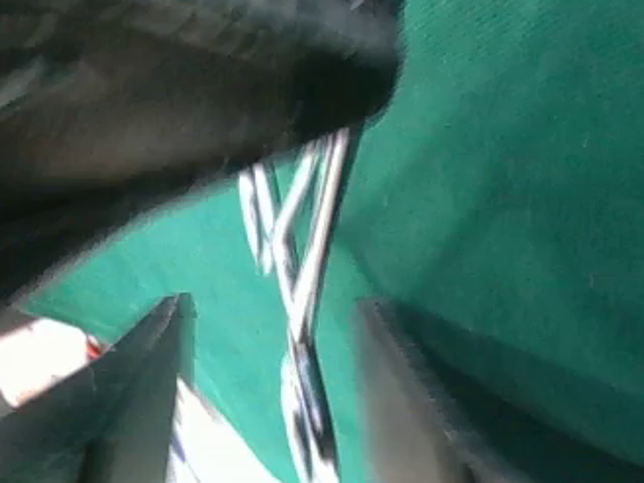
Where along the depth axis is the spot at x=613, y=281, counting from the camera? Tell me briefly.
Looks like 3.9 in.
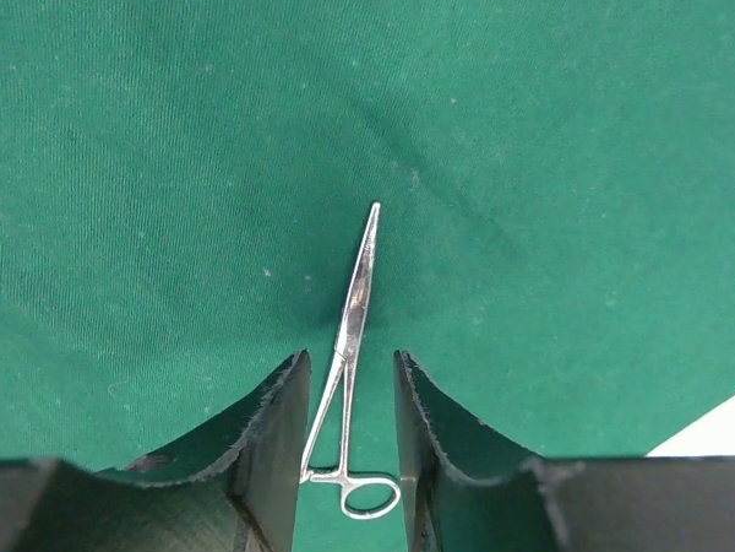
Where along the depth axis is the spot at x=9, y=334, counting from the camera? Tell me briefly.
Looks like 5.9 in.
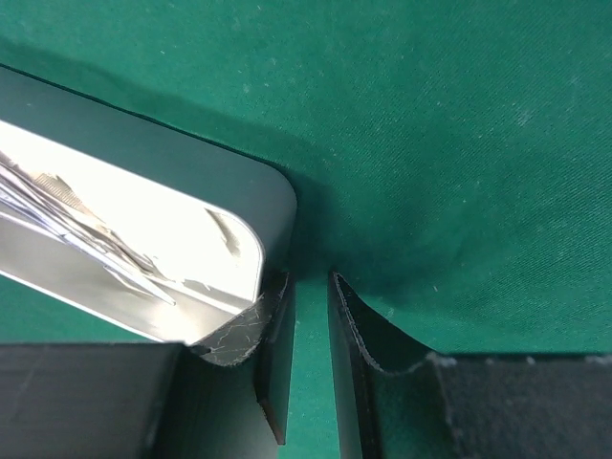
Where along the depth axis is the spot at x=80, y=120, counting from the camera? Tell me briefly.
Looks like 4.6 in.
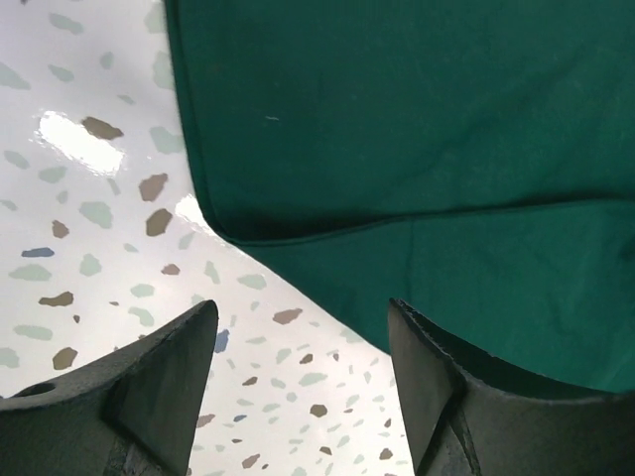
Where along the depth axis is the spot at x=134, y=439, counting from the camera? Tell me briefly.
Looks like 3.2 in.
